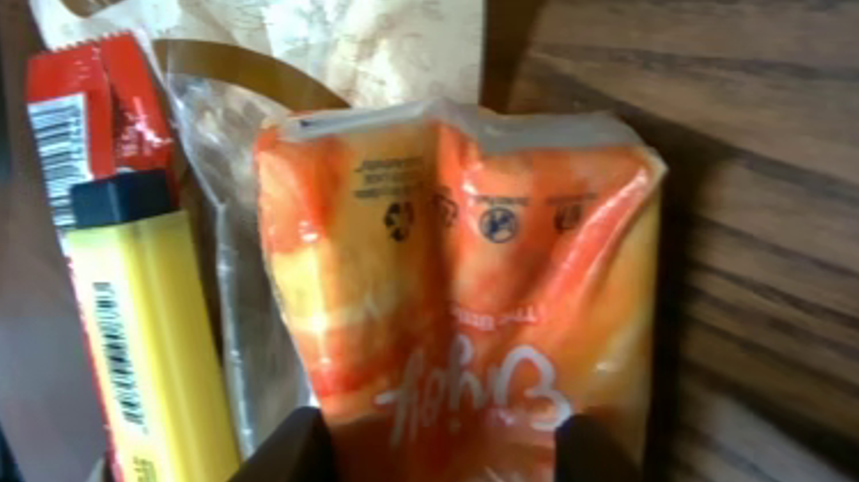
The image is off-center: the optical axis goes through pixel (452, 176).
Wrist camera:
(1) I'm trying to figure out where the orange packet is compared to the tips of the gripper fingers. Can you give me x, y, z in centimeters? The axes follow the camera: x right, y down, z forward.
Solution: (0.1, -2.9, -0.7)
